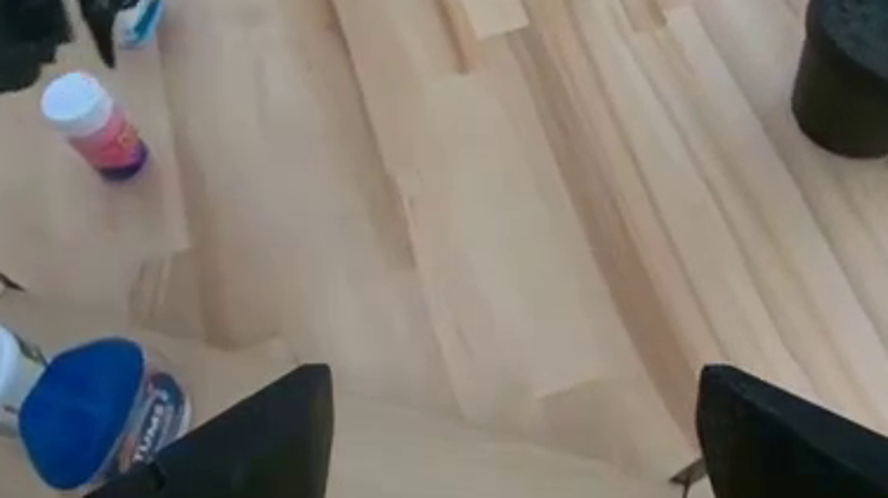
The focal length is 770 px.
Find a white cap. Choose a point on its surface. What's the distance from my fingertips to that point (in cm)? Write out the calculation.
Where the fingertips would meet: pixel (526, 394), depth ≈ 10.9 cm
White cap: pixel (76, 102), depth ≈ 46.8 cm
Forward = object depth - fingertip depth = 46.8 - 10.9 = 35.9 cm
Right of the fingertips ≈ -24.1 cm
Down from the fingertips ≈ -11.7 cm
Distance = √(forward² + right² + down²) = √(35.9² + (-24.1)² + (-11.7)²) = 44.8 cm
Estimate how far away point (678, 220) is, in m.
0.50
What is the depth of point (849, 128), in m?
0.48
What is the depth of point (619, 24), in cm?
56.9
